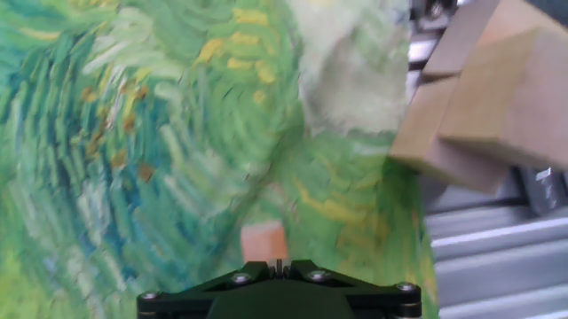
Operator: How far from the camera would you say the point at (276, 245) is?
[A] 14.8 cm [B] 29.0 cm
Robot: B
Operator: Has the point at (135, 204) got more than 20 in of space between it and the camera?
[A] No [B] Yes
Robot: A
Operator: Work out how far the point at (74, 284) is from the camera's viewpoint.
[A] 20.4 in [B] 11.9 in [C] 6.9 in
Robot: B
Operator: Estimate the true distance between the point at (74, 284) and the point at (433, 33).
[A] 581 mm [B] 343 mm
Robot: B
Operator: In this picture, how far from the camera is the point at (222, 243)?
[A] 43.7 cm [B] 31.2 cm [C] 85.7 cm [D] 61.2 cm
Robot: B
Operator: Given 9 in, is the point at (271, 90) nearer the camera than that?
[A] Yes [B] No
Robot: B
